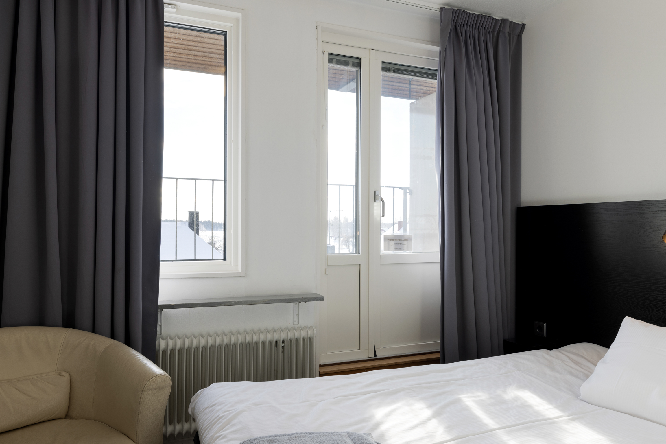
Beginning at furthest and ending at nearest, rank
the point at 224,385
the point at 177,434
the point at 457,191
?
1. the point at 457,191
2. the point at 177,434
3. the point at 224,385

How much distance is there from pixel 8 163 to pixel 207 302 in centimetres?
110

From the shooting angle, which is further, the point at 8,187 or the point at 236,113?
the point at 236,113

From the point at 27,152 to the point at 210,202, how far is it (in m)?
0.93

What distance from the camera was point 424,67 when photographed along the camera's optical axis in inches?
128

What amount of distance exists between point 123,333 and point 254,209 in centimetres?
92

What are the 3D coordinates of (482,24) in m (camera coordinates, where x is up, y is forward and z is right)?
(1.30, 3.11, 0.98)

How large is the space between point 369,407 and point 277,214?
4.24 ft

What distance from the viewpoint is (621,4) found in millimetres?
2612

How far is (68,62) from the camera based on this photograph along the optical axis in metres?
2.17

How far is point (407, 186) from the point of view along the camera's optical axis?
10.4ft

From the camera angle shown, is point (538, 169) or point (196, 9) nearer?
point (196, 9)

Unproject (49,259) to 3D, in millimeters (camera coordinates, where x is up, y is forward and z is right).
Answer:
(-164, 2057, -1255)

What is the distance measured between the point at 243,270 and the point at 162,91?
3.37 ft

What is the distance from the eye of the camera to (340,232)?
3.00 meters

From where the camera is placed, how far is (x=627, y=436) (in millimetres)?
1550

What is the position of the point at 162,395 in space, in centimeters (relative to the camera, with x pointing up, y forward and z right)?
(-63, 167, -61)

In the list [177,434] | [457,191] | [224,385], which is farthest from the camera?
[457,191]

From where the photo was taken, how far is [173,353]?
7.87 feet

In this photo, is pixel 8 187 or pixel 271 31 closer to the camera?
pixel 8 187

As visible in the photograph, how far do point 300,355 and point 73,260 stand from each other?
1.27m

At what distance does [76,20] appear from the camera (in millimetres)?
2204

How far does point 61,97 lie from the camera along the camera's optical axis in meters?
2.15
